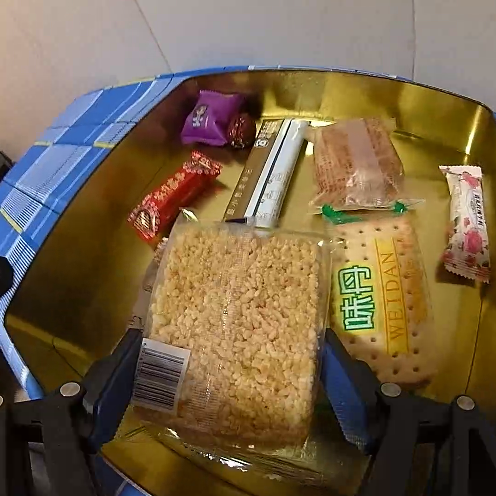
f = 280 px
To narrow the gap between the pink rose-printed packet near (467, 252) and the small red packet near (162, 204) by nudging only the small red packet near (162, 204), which side of the small red packet near (162, 204) do you touch, left or right, in the camera's view?
left
If a portrait-mode effect kept the foreground crisp and blurred the background, which of the small red packet near (162, 204) or the pink rose-printed packet near (467, 252) would end up blurrier?
the small red packet
If this photo were printed across a two-page spread, which page would the small red packet near (162, 204) be on, right or left?
left
Suppose the right side of the image were blacked out. Would the pink rose-printed packet near (467, 252) be hidden?
yes
